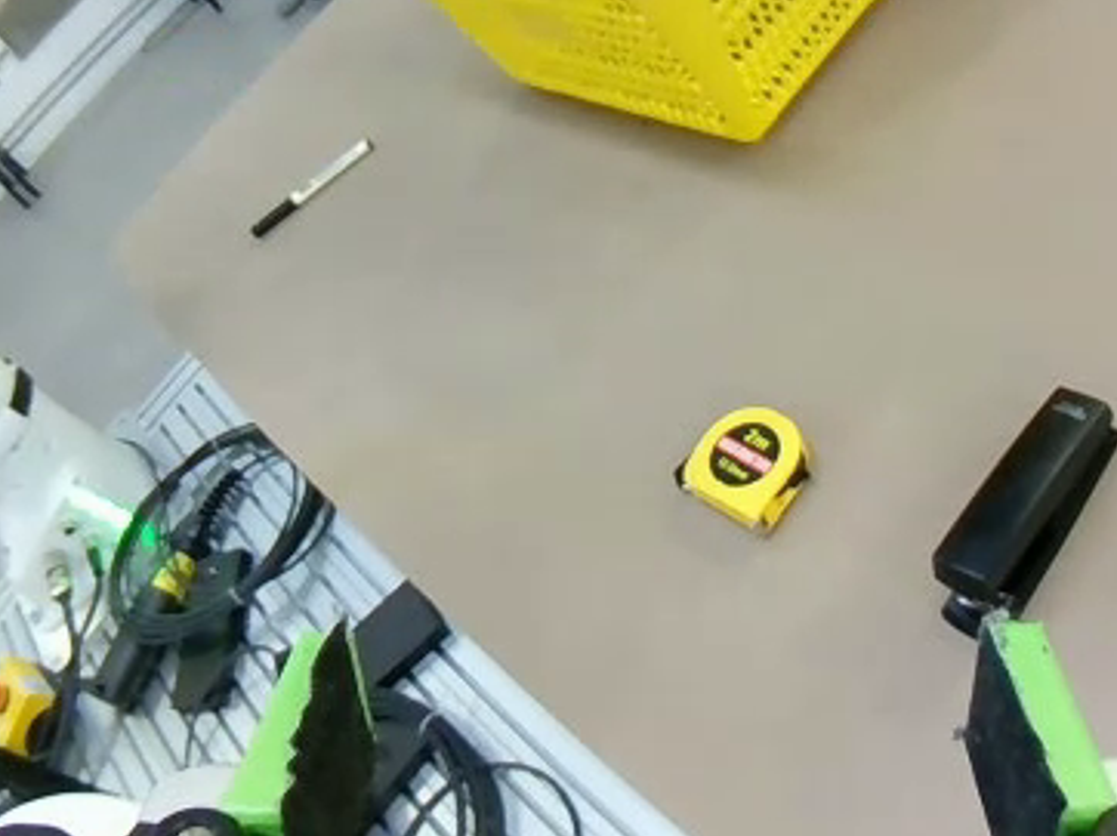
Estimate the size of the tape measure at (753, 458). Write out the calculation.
True size ≈ 5.8 cm
Edges: (719, 507), (783, 416)
Apparent size = √((783 − 719)² + (507 − 416)²) = 111 px
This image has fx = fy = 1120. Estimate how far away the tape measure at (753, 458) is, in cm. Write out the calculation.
Distance = focal length × true size ÷ apparent size = 1120 × 5.8 ÷ 111 = 58.5 cm
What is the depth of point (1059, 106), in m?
0.643
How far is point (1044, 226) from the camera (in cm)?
59.9
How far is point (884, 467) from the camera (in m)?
0.556
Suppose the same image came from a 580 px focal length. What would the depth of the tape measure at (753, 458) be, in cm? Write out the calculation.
Distance = focal length × true size ÷ apparent size = 580 × 5.8 ÷ 111 = 30.3 cm
